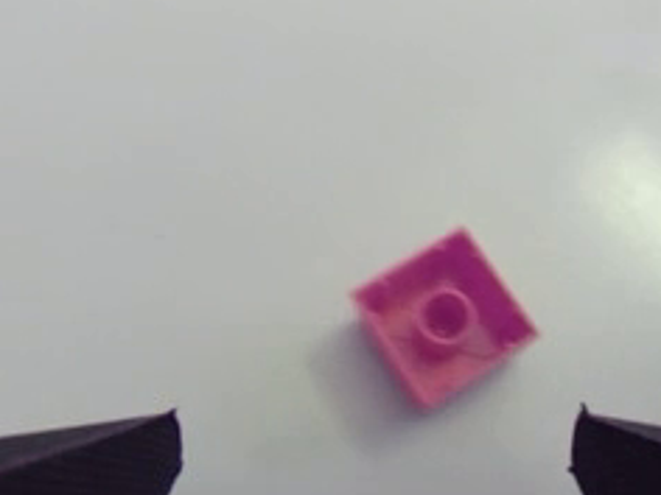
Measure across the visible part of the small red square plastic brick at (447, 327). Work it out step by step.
Physical size ≈ 3.1 cm
Edges: (404, 262), (480, 376)
Size in pixels = √((480 − 404)² + (376 − 262)²) = 137 px
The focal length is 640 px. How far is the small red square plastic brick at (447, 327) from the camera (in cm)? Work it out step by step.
Distance from the camera = focal length × physical size / size in pixels = 640 × 3.1 / 137 = 14.5 cm
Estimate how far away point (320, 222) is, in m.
0.173
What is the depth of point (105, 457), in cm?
8.2
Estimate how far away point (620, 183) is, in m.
0.175
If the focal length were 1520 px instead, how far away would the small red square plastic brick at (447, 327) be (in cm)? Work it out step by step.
Distance from the camera = focal length × physical size / size in pixels = 1520 × 3.1 / 137 = 34.4 cm
